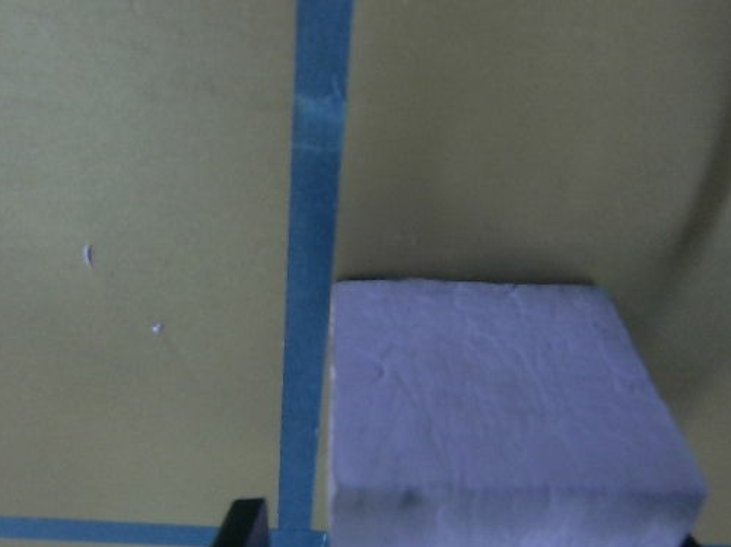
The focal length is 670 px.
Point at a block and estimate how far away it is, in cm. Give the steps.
Pixel: (505, 429)
Endpoints: (331, 449), (689, 449)
Size in the image = 689 - 331 = 358 px
Actual size ≈ 6.0 cm
Depth = focal length · actual size / size in the image = 670 · 6.0 / 358 = 11.2 cm
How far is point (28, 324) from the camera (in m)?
0.160
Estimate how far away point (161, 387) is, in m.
0.172
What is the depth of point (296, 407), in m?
0.177
